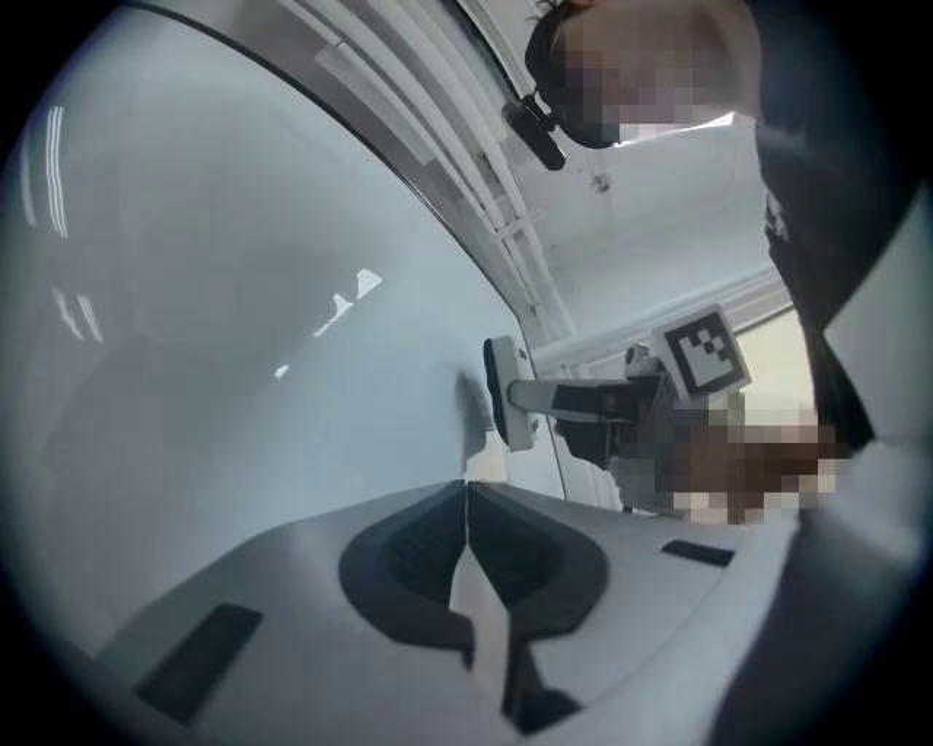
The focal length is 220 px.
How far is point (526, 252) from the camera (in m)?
2.082
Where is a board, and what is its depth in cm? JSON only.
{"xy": [264, 337], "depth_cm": 8.0}
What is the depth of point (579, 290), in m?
2.235
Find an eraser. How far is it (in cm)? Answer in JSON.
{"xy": [500, 392], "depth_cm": 20.2}
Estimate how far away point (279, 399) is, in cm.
7.9
